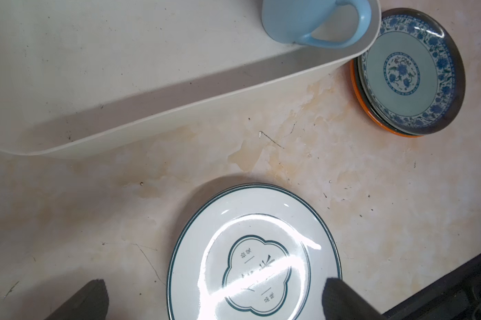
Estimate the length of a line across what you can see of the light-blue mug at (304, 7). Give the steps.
Actual size ~ 10.9 cm
Endpoints: (262, 7), (370, 7)
Apparent size = 370 - 262 = 108 px
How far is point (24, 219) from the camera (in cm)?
22.3
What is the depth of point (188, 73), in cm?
26.1
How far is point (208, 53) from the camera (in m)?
0.27
